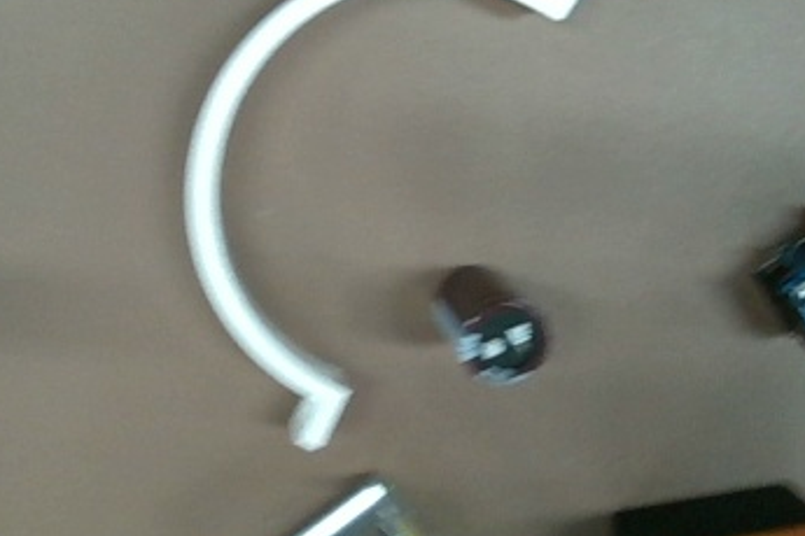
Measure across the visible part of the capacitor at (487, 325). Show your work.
True size: about 2.7 cm
Endpoints: (457, 356), (517, 296)
Size in the image = sqrt((517 - 457)^2 + (356 - 296)^2) = 85 px
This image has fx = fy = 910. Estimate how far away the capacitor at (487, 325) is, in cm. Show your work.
Depth = focal length * true size / size in the image = 910 * 2.7 / 85 = 28.9 cm
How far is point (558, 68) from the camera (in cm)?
32.1
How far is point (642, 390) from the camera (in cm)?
35.3
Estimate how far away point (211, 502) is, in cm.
35.9
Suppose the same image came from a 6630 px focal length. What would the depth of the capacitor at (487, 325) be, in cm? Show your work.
Depth = focal length * true size / size in the image = 6630 * 2.7 / 85 = 210.6 cm
